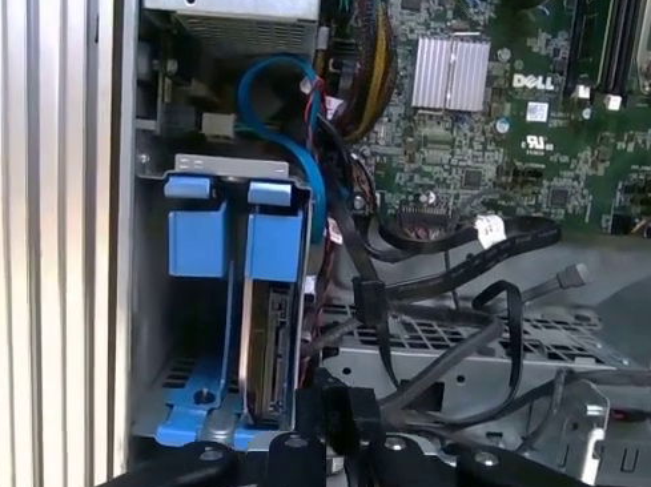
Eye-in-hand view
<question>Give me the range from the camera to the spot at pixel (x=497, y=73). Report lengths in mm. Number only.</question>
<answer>333</answer>
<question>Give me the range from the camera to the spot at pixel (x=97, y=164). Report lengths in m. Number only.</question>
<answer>0.353</answer>
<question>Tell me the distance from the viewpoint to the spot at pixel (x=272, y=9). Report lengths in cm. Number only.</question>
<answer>18.5</answer>
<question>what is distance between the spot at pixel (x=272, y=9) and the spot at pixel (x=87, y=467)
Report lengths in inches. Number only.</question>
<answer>14.5</answer>
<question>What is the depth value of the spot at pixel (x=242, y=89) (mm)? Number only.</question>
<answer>257</answer>
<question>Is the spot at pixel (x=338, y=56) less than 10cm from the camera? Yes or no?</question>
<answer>no</answer>
